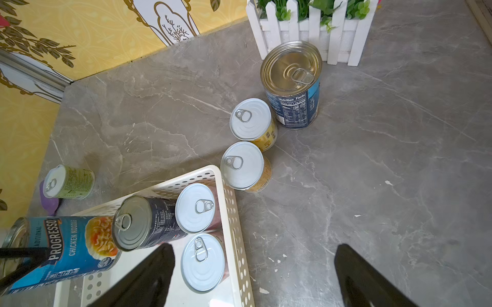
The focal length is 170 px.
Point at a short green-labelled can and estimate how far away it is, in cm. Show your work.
Location: (77, 183)
Opposite edges: (68, 198), (69, 166)
Size in pixels = sqrt((69 - 68)^2 + (198 - 166)^2) = 32 px
True size: about 7.4 cm
Distance from the camera = focal length * true size / size in pixels = 170 * 7.4 / 32 = 39.3 cm
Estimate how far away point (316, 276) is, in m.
0.264
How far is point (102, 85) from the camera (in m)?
0.566
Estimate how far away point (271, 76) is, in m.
0.255
